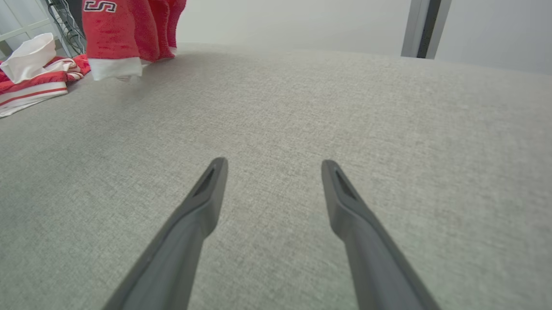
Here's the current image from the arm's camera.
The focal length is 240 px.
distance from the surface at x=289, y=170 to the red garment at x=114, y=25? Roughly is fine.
25 centimetres.
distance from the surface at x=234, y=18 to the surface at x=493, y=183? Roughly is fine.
73 centimetres.
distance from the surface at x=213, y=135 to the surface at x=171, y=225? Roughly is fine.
13 centimetres.
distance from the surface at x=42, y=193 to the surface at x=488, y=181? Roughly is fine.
30 centimetres.
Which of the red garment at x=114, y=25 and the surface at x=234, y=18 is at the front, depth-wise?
The red garment at x=114, y=25.
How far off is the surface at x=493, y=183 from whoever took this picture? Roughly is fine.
13 centimetres.
